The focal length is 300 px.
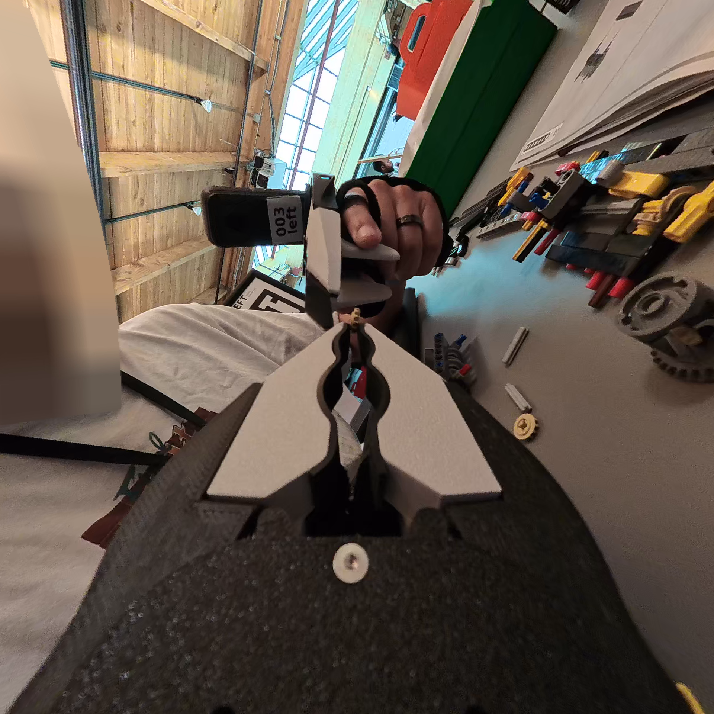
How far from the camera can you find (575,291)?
0.501 ft

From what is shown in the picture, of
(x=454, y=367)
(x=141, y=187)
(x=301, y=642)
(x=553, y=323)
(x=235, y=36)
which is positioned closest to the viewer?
(x=301, y=642)

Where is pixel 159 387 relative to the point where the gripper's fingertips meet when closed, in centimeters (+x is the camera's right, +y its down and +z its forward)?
(-23.4, 5.2, 20.4)

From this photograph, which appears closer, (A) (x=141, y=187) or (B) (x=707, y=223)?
(B) (x=707, y=223)

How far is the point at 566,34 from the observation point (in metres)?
0.350

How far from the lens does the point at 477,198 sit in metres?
0.413

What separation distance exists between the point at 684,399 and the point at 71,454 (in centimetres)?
40.4

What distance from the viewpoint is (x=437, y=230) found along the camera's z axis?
24.3 centimetres

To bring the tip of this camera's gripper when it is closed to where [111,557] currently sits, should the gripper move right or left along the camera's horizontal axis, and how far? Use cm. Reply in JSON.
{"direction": "left", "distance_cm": 4.3}

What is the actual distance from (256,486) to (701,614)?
10.5cm

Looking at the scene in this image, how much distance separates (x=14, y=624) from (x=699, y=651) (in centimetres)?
35.2

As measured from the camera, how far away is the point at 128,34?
2579 millimetres

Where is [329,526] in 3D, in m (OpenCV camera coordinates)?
(-0.020, 0.121, 0.215)

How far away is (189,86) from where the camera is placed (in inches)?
134.17

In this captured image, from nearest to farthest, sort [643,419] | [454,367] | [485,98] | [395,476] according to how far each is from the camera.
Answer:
[395,476] < [643,419] < [454,367] < [485,98]

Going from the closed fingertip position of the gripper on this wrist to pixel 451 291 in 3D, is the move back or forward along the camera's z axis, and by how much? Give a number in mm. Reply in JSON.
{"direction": "forward", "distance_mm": 195}

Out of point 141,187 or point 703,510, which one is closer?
point 703,510

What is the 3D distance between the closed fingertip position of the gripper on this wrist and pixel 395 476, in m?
0.094

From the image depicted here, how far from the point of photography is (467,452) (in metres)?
0.073

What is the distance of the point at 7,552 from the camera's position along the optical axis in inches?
8.74

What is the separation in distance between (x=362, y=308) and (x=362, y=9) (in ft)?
24.258

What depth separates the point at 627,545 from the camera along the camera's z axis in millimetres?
87

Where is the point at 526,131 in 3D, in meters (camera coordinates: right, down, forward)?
(0.190, -0.253, 0.336)

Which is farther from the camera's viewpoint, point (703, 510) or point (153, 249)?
point (153, 249)

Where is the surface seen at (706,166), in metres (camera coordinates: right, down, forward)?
(0.123, -0.067, 0.106)

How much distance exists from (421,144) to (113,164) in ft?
11.600

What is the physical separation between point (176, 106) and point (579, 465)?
483.4cm
